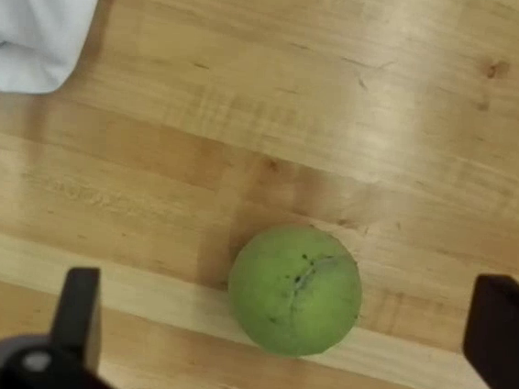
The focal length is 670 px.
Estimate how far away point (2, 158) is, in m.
0.35
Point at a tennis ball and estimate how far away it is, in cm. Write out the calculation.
Pixel: (293, 272)
Opposite edges: (229, 290), (360, 290)
Apparent size = 360 - 229 = 131 px
Actual size ≈ 6.2 cm
Distance from the camera = focal length × actual size / apparent size = 670 × 6.2 / 131 = 31.7 cm
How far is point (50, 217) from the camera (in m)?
0.36
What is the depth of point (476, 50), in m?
0.35
